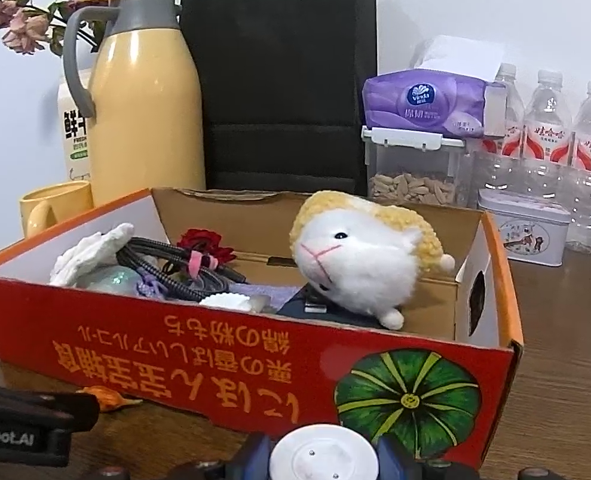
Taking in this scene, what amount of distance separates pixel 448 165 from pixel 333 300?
275 millimetres

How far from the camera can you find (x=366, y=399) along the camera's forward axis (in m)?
0.166

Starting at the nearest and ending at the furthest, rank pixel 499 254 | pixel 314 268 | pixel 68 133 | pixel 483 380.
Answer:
pixel 483 380 < pixel 314 268 < pixel 499 254 < pixel 68 133

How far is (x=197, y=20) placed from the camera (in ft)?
1.770

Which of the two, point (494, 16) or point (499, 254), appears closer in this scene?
point (499, 254)

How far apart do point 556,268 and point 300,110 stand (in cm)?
34.0

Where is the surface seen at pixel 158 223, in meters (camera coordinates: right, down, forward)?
(-0.140, -0.021, 0.442)

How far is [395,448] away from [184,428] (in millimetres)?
131

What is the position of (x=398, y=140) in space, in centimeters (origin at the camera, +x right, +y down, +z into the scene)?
(10.4, -10.7, 44.8)

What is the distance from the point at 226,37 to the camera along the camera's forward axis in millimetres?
531

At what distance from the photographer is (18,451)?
0.126m

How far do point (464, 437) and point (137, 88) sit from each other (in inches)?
17.12

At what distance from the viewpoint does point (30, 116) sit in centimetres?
83.5

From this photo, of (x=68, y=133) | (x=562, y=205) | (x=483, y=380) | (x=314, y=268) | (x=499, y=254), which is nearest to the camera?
(x=483, y=380)

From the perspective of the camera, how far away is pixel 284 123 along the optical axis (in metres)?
0.527

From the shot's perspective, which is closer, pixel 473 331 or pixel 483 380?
pixel 483 380

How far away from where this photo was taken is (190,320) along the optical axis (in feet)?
0.597

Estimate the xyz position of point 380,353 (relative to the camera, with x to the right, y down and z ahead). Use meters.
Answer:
(0.031, 0.041, 0.157)

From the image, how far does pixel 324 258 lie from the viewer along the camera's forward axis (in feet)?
0.692

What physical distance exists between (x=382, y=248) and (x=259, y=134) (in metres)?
0.368

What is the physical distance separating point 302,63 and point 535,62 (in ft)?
0.973

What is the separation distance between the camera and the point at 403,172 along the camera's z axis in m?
0.470

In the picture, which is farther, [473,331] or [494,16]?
[494,16]
